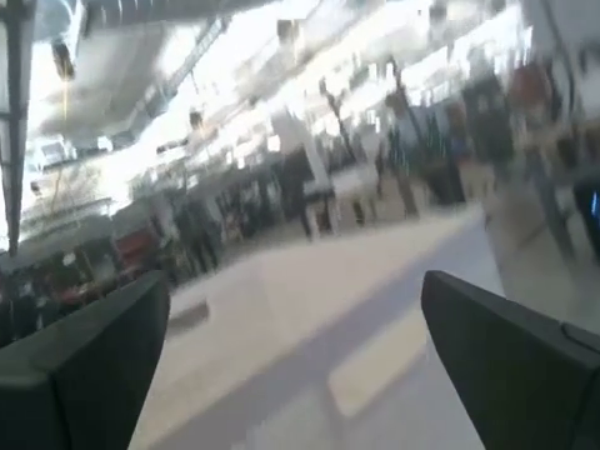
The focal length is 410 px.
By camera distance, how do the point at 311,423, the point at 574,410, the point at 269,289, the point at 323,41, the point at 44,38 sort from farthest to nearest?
the point at 323,41 > the point at 44,38 > the point at 269,289 > the point at 311,423 > the point at 574,410

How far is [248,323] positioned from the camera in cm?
58.6

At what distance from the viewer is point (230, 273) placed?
1.920ft

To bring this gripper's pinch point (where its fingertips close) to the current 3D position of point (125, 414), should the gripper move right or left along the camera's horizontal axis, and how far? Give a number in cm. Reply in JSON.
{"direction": "left", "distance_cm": 3.6}

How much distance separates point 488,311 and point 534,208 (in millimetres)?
4302

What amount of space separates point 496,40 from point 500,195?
1.390 meters

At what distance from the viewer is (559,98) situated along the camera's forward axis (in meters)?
3.348

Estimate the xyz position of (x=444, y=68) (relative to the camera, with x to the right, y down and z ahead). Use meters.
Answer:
(1.352, -1.481, 3.917)

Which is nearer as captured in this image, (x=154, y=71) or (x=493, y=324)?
(x=493, y=324)

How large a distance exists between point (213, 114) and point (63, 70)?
1.643m

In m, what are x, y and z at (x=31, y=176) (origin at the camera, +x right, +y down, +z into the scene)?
(-3.196, -0.575, 4.520)

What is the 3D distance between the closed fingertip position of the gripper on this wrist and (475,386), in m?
0.045

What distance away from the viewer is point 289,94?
14.586 ft

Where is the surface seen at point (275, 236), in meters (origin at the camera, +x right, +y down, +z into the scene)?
(-0.299, 0.140, 4.774)

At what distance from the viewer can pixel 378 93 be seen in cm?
415.8

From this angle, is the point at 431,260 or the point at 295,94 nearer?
the point at 431,260

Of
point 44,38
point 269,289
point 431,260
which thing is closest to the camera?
point 431,260

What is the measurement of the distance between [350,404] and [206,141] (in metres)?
4.909

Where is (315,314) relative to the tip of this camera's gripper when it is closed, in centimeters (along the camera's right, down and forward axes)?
(1.8, 9.6, 41.1)

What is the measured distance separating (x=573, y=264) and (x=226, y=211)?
136.53 inches

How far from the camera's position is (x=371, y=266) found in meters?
0.419

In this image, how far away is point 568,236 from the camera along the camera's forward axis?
2984mm

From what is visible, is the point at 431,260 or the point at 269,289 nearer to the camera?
the point at 431,260

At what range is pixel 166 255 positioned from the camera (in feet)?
16.823

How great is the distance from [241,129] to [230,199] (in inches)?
33.37

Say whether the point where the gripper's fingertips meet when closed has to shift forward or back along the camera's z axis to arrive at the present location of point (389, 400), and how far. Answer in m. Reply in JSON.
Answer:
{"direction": "forward", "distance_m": 0.126}

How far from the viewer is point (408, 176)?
4003mm
